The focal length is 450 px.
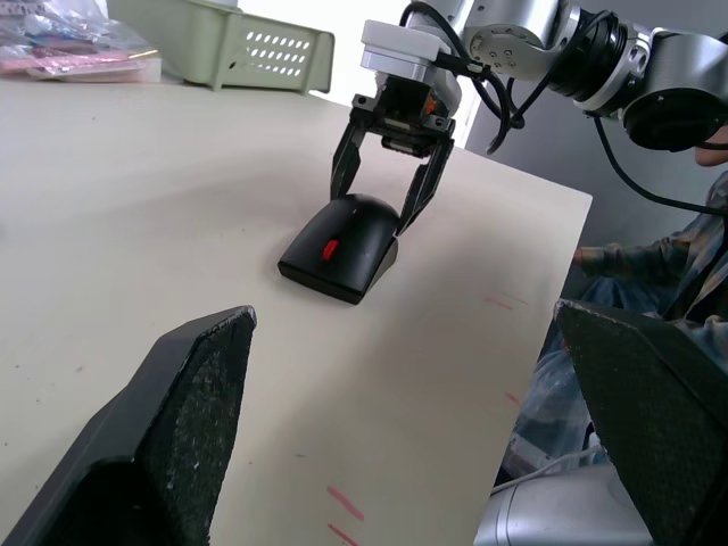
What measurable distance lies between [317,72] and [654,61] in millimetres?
619

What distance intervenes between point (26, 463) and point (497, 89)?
1.066 feet

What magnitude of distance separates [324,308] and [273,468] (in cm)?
10.7

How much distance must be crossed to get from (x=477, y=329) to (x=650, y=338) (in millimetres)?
204

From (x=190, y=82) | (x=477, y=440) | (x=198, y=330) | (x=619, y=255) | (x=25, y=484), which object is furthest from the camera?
(x=619, y=255)

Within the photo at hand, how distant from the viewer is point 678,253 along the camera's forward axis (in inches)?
41.68

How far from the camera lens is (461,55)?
30.8cm

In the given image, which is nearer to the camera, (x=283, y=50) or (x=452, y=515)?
(x=452, y=515)

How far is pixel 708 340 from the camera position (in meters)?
0.778

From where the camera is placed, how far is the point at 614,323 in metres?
0.081

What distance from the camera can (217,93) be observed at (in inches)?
25.82

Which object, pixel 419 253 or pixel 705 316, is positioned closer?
pixel 419 253

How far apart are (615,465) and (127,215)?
28.9 cm

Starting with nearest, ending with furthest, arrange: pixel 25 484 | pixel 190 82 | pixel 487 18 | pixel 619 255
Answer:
pixel 25 484 < pixel 487 18 < pixel 190 82 < pixel 619 255

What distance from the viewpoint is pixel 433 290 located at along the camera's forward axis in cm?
30.3

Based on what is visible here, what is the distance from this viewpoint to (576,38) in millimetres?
322

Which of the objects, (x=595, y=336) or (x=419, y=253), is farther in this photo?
(x=419, y=253)

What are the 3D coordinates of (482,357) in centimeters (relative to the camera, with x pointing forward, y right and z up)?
(24.9, 6.6, -4.5)

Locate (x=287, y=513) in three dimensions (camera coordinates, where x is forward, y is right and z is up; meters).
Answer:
(0.143, -0.025, -0.076)

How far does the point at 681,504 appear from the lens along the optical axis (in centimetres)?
6.5

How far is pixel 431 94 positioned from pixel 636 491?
29.4cm

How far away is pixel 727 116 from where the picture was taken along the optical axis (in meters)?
0.324

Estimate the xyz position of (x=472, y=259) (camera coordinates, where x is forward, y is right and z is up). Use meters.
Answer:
(0.367, 0.088, 0.014)
